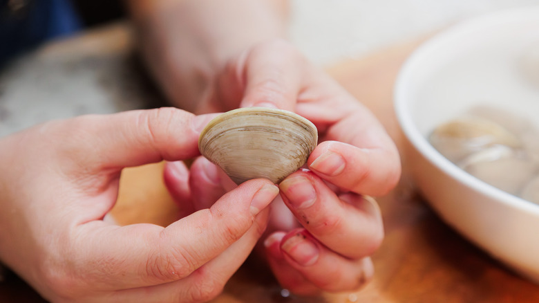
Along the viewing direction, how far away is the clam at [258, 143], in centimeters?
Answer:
28.8 centimeters.
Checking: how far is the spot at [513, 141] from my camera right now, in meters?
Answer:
0.405 meters.
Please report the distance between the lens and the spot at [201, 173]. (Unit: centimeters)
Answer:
36.6 centimeters.
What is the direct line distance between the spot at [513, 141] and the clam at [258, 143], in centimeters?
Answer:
18.5 centimeters.
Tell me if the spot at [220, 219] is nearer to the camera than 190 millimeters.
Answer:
No.
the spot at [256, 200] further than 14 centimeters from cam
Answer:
Yes.
